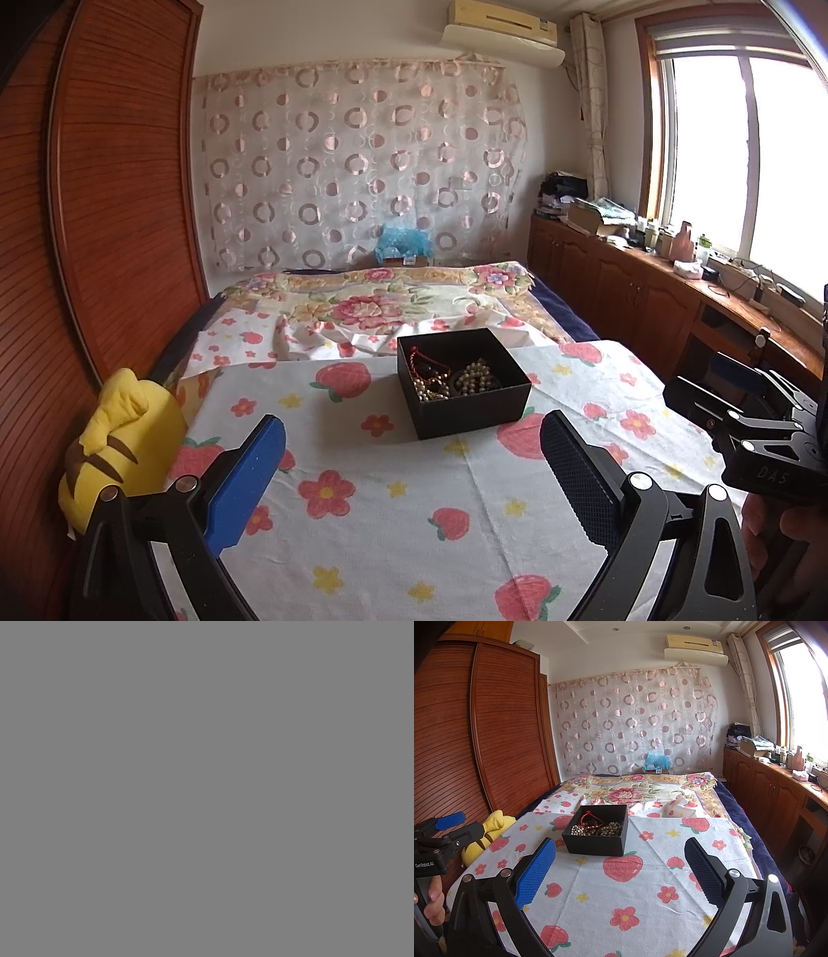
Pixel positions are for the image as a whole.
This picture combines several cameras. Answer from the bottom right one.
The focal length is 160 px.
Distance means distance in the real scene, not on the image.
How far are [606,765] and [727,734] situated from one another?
1799 mm

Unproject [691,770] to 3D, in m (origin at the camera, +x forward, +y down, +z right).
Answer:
(2.018, -0.340, 0.966)

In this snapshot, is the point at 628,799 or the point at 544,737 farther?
the point at 544,737

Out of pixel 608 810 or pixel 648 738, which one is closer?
pixel 608 810

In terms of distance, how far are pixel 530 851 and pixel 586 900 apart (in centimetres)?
21.1

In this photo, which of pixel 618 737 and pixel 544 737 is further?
pixel 618 737

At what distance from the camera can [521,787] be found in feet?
3.408

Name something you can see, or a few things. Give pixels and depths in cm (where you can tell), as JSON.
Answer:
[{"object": "white cloth", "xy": [647, 892], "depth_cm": 22.9}, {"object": "louvred wooden wardrobe", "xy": [478, 737]}, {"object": "red cord", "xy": [590, 816]}]

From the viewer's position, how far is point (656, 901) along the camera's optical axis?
0.691 ft

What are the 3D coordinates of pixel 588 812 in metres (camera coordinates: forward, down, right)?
(0.417, 0.045, -0.086)

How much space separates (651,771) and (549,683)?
2092 millimetres

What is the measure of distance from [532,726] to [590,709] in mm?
1070

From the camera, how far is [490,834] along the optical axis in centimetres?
53.6

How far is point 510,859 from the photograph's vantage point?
309mm

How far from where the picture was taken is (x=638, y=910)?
7.87 inches

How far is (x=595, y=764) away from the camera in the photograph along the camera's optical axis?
2272 millimetres

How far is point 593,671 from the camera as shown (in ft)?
5.628

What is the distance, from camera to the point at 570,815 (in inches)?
19.13
